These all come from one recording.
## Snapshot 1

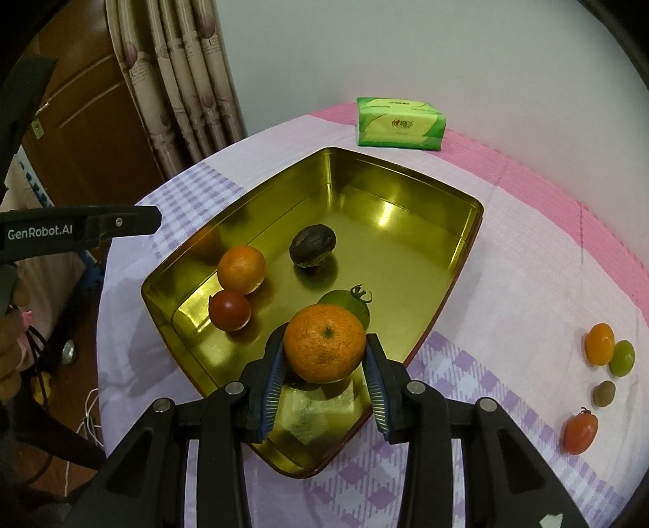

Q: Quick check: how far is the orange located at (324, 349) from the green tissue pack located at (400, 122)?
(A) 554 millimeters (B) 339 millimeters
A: B
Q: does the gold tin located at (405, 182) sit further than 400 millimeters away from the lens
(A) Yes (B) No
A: B
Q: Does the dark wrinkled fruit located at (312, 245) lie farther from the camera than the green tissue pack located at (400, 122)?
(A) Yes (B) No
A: B
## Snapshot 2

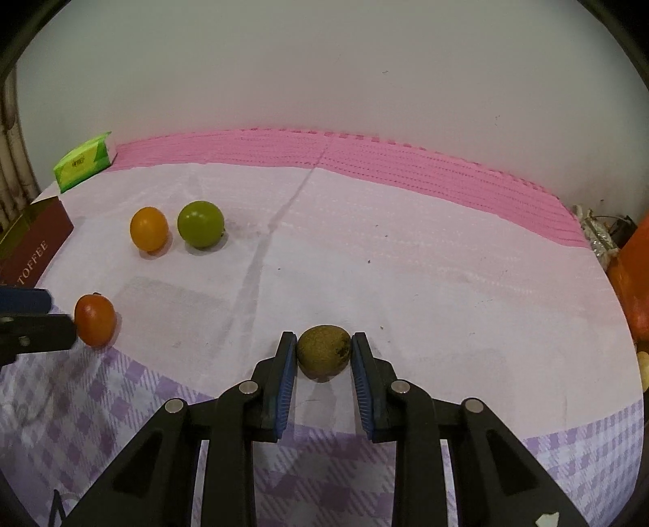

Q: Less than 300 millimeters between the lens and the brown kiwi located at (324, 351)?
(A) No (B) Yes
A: B
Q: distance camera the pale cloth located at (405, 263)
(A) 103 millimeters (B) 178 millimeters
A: B
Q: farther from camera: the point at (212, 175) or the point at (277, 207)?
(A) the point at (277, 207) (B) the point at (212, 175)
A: B
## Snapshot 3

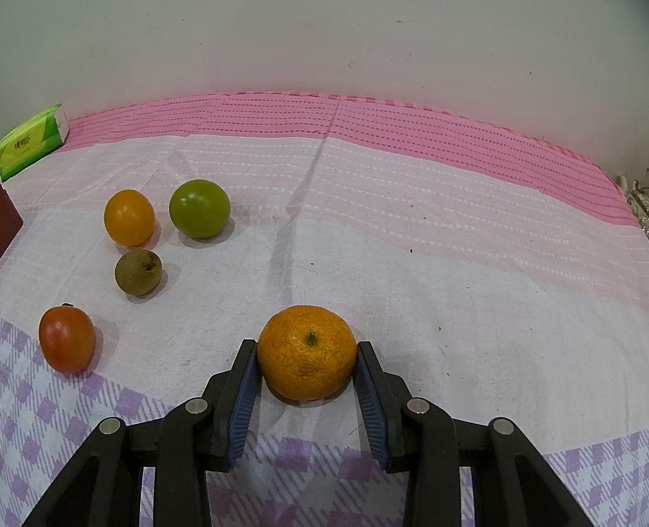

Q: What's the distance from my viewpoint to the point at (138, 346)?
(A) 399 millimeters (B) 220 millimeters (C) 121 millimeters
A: C
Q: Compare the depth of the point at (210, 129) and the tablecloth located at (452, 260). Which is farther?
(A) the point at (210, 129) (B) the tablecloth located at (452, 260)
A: A
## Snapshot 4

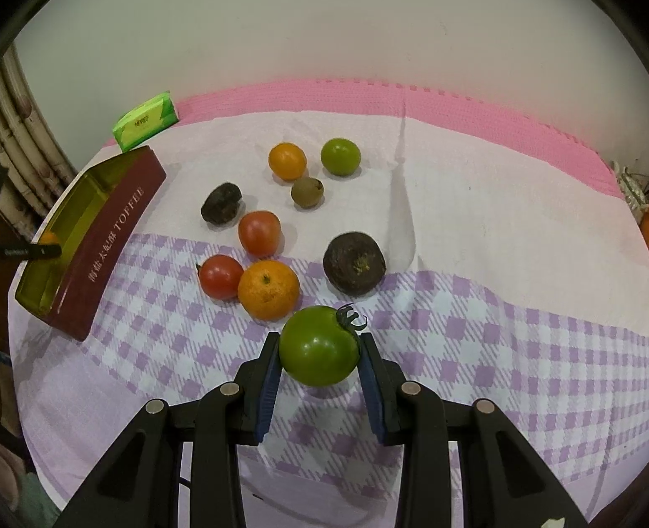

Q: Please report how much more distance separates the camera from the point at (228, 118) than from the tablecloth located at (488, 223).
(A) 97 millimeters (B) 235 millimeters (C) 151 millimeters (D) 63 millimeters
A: C
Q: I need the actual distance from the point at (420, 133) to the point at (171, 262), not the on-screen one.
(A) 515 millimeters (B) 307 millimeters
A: B
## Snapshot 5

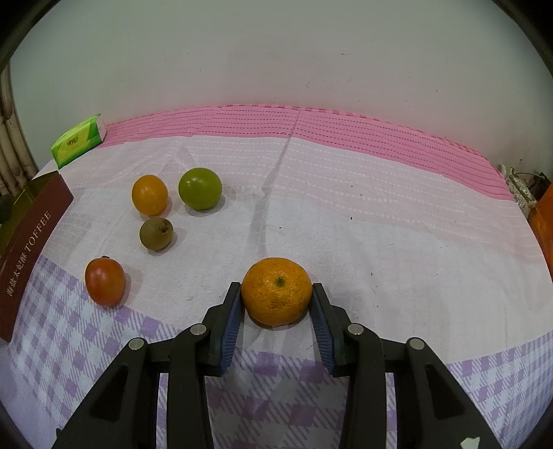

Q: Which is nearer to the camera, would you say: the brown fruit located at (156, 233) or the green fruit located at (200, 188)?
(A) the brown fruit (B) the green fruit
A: A
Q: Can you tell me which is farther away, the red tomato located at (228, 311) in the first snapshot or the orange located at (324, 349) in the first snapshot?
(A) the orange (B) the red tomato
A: B
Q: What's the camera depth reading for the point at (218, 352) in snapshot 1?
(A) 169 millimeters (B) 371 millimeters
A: A
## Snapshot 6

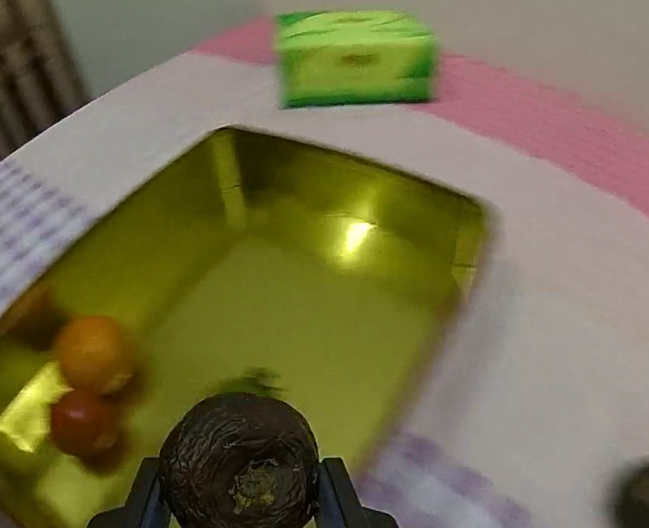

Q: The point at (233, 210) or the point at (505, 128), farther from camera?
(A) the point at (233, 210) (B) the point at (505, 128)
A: B
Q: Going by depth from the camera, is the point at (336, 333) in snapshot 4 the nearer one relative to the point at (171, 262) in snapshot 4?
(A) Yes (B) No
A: A
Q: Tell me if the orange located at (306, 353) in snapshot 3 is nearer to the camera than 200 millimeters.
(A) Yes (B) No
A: A
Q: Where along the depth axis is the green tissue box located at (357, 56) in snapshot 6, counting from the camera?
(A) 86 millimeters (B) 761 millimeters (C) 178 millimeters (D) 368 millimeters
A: D
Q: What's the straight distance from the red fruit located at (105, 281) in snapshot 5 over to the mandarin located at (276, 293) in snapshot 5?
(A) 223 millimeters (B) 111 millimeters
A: B
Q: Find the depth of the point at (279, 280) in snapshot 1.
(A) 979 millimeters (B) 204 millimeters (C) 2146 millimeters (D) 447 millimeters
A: B
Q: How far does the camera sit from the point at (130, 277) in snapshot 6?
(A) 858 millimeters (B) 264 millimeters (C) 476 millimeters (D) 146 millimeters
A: B
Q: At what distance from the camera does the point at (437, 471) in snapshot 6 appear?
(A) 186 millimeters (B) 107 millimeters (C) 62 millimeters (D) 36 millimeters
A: A
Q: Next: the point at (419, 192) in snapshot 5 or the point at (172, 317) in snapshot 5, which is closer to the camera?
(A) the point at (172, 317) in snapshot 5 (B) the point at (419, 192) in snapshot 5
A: A
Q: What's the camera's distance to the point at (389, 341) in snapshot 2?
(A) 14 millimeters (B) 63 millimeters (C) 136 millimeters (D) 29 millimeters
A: C
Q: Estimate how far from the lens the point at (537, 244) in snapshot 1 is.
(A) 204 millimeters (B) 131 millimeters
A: A
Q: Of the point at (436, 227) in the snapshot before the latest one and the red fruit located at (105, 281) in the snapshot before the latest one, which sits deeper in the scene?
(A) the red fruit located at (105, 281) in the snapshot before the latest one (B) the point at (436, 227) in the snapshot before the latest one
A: B
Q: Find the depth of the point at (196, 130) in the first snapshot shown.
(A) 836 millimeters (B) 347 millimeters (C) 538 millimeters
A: A
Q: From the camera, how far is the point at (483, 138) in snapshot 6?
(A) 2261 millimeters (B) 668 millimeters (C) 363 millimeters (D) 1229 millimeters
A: C
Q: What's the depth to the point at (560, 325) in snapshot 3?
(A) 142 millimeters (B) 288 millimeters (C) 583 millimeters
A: A
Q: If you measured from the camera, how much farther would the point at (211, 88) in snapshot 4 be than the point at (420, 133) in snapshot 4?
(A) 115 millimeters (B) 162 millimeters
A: B
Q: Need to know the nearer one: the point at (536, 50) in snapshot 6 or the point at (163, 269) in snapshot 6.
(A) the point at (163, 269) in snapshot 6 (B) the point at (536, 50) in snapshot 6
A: A
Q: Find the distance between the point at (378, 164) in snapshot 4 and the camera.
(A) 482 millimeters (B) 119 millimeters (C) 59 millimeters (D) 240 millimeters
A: D
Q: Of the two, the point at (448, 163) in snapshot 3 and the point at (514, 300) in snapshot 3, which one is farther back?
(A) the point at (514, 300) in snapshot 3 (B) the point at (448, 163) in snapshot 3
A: B
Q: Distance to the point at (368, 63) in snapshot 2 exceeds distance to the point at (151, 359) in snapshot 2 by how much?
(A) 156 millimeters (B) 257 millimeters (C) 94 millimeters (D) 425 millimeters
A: A
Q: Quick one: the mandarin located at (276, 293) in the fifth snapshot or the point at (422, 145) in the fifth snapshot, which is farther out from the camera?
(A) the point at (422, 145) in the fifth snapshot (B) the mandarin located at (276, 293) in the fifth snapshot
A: A
